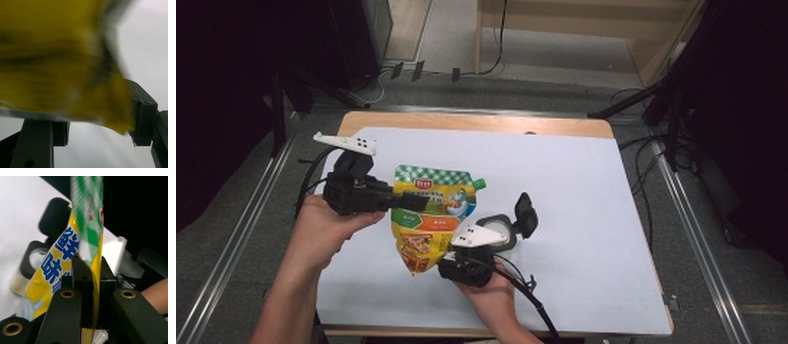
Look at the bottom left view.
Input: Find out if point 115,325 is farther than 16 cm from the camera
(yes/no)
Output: no
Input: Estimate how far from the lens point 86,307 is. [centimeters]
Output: Depth: 9 cm.
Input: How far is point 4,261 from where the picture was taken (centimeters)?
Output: The depth is 34 cm.
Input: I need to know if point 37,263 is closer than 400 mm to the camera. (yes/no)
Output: yes
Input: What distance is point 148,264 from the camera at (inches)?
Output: That's 19 in.
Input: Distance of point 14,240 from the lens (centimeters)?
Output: I'd say 38 cm.
